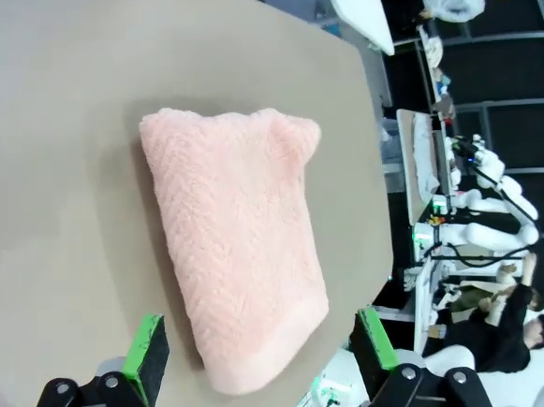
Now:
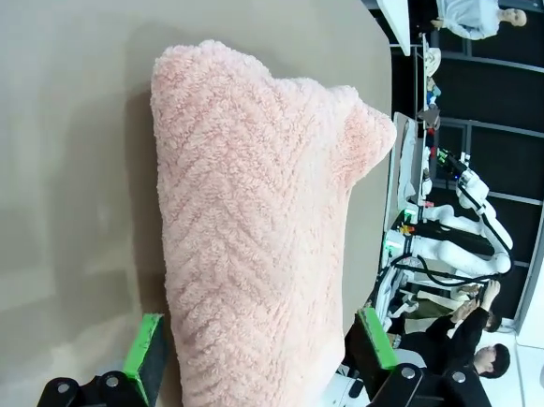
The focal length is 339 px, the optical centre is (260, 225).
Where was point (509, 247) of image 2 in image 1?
[534, 217]
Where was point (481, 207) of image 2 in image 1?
[498, 183]
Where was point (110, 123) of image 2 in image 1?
[122, 160]
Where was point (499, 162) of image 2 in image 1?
[520, 137]
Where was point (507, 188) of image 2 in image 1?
[531, 161]
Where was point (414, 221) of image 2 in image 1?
[444, 211]
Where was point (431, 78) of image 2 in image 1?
[437, 68]
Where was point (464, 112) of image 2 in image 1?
[477, 95]
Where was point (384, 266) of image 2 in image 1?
[417, 259]
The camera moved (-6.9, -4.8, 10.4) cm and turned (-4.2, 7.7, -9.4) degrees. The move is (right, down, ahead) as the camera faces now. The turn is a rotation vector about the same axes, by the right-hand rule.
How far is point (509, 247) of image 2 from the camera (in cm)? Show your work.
Match in image 1: (534, 217)
Lens distortion: too large to triangulate
Depth by eye ~ 145.1 cm
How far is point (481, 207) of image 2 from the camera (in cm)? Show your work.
Match in image 1: (498, 183)
Lens distortion: too large to triangulate
Depth by eye ~ 152.5 cm
